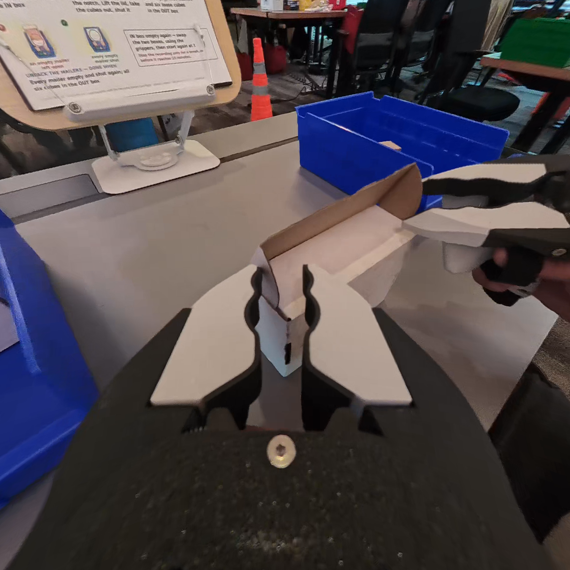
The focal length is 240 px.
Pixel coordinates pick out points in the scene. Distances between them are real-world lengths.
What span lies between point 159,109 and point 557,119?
4339 mm

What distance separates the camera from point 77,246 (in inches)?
13.37

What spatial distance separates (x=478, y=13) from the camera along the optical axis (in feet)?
4.865

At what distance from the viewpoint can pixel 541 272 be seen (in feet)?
0.570

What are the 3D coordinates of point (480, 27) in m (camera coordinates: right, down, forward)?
(1.240, -1.637, 1.519)

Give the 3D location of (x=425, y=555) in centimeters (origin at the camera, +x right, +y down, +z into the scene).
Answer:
(2.2, 4.2, 3.7)

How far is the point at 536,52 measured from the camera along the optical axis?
1.051m

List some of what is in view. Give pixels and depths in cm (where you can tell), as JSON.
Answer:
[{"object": "orange cone", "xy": [260, 80], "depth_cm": 166.0}, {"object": "small tan cube", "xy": [390, 145]}, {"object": "white mailer box", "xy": [333, 243], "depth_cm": 17.9}, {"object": "stand", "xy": [123, 61], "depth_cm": 33.4}, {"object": "blue bin", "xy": [370, 154], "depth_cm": 35.6}, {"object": "grey table", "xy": [154, 262], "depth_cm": 32.4}]

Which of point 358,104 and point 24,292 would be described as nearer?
point 24,292

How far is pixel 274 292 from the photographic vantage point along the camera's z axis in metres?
0.142

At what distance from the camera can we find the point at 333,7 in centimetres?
240.0

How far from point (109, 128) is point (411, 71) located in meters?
4.551

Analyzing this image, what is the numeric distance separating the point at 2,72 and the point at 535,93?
5.439 metres

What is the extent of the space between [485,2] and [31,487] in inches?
107.61

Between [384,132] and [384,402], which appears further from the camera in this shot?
[384,132]

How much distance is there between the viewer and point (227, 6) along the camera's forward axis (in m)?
3.248

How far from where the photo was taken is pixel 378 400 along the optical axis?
0.204ft

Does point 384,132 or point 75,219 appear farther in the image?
point 384,132
